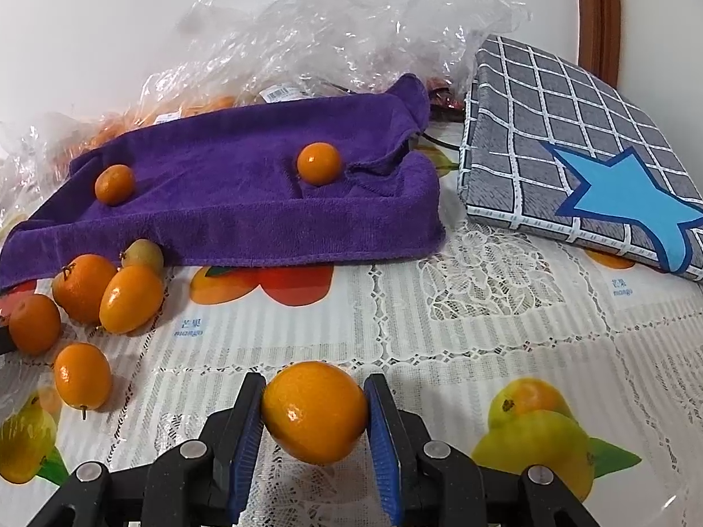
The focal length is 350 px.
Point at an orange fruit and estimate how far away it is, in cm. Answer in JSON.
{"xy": [314, 420], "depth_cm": 9.8}
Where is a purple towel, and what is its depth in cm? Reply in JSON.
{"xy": [251, 208], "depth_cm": 17.9}
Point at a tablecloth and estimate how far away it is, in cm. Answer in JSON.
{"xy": [479, 317], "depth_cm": 15.5}
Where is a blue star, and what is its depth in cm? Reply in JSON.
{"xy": [582, 152], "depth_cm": 21.4}
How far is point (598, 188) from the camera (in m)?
0.184
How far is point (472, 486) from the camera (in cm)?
6.2
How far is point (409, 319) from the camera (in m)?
0.161
